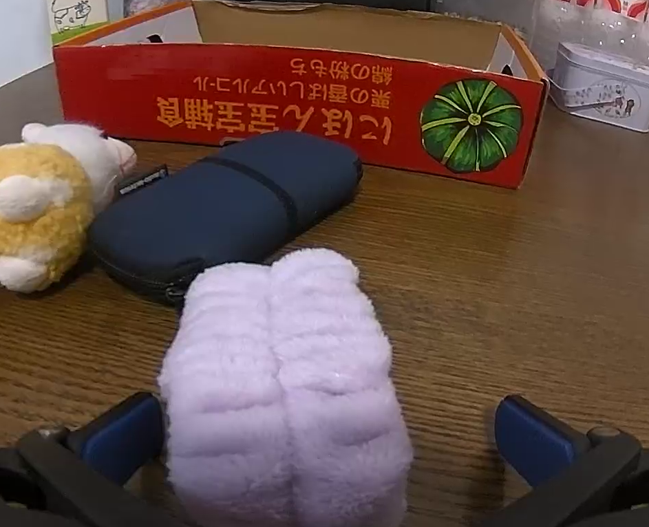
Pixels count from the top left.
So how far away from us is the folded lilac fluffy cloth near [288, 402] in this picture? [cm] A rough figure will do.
Its depth is about 11 centimetres.
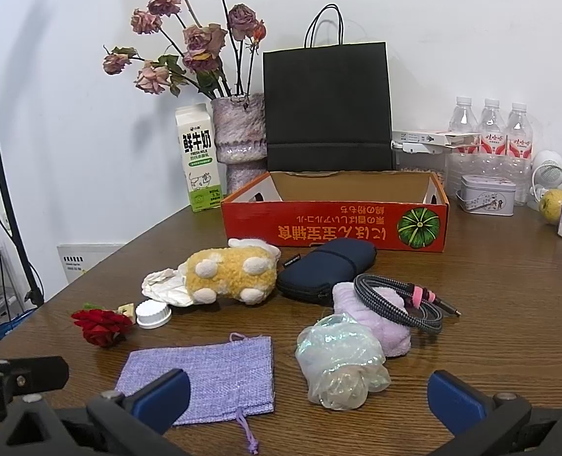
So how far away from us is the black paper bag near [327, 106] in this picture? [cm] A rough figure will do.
Its depth is about 68 centimetres.
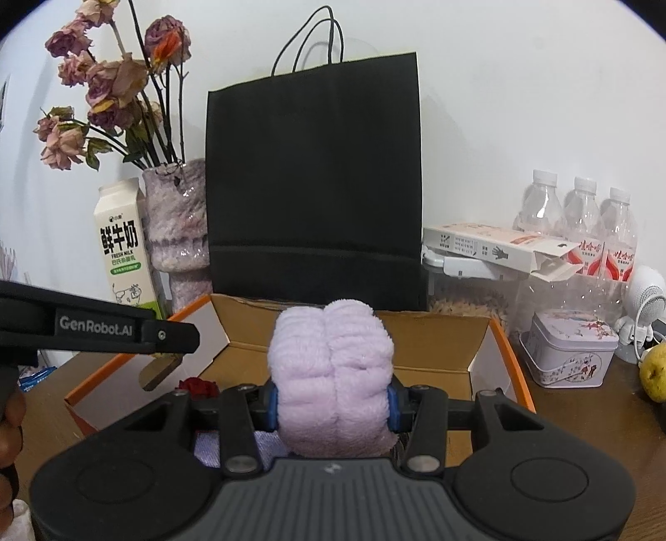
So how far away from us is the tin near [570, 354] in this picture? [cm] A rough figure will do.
Its depth is about 25 centimetres.
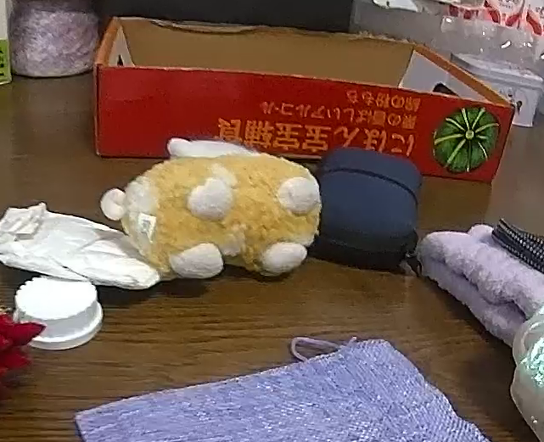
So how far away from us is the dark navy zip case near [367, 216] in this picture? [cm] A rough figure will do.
Its depth is about 36 centimetres.
